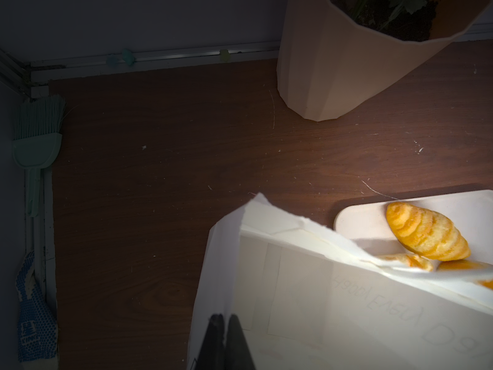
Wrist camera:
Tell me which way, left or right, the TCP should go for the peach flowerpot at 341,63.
right
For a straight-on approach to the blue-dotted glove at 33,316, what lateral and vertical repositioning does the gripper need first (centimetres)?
left 30.0 cm / down 22.2 cm
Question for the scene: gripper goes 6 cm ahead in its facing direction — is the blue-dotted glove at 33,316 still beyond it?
yes
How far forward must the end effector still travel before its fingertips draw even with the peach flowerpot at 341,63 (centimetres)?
roughly 20.8 cm
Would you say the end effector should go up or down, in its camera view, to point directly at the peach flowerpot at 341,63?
up
